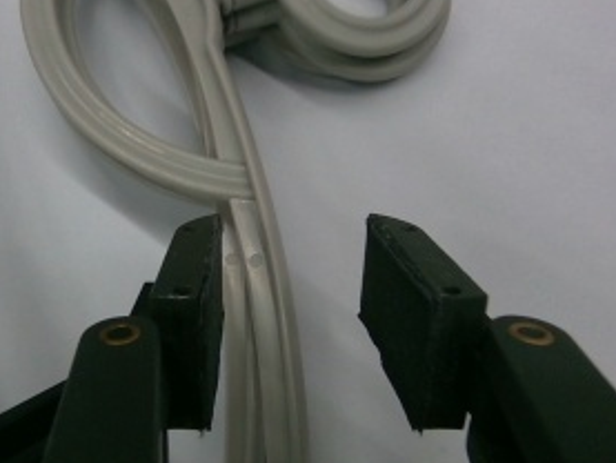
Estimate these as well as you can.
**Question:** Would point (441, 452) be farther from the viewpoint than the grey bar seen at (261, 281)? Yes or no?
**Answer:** yes

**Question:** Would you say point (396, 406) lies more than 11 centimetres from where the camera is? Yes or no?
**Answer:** yes

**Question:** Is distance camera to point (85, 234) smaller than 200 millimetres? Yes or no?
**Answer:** yes

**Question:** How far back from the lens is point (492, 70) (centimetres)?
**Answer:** approximately 17.6 centimetres

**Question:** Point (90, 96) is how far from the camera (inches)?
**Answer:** approximately 4.4 inches

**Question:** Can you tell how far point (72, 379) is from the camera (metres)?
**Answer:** approximately 0.058 metres

